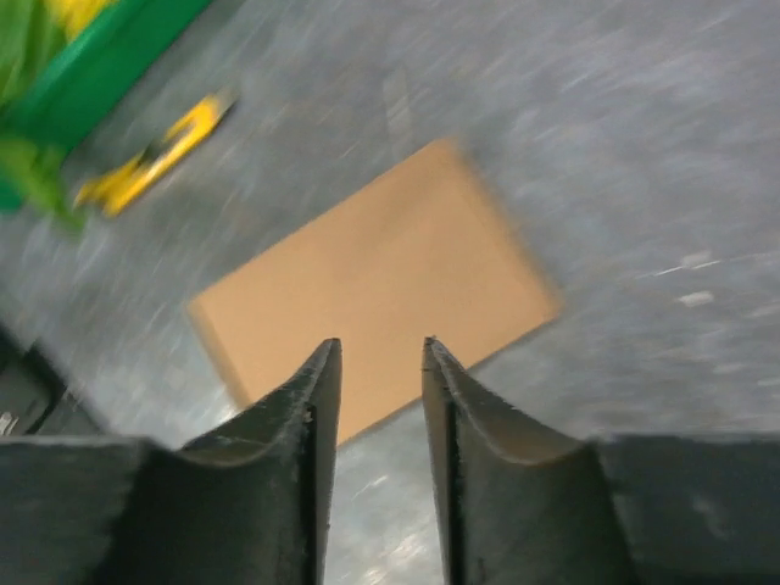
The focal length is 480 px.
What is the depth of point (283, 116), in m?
0.354
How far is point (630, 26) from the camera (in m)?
0.322
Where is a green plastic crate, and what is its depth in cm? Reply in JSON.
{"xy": [88, 78], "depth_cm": 33.9}
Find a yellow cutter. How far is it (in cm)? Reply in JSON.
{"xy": [115, 189], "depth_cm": 36.1}
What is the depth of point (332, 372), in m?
0.116
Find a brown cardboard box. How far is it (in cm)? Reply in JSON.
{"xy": [416, 258], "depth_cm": 29.4}
